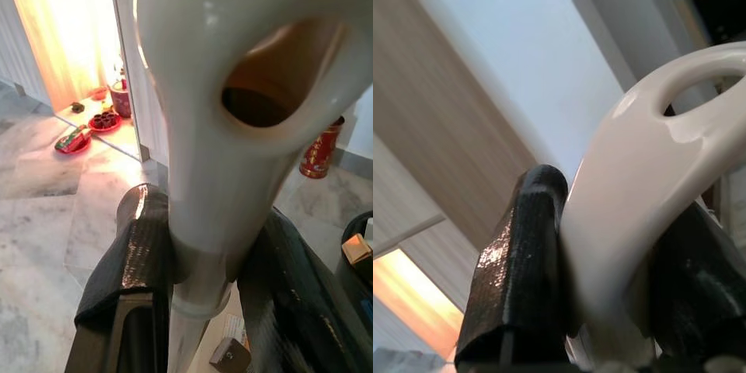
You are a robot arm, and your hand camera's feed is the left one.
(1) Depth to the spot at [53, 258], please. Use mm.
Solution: 1046
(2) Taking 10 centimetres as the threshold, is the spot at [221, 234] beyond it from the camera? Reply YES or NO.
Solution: NO
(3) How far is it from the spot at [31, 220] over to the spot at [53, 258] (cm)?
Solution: 21.2
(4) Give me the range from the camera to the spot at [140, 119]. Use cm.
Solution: 123.4
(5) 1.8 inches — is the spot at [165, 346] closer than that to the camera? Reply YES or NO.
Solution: NO
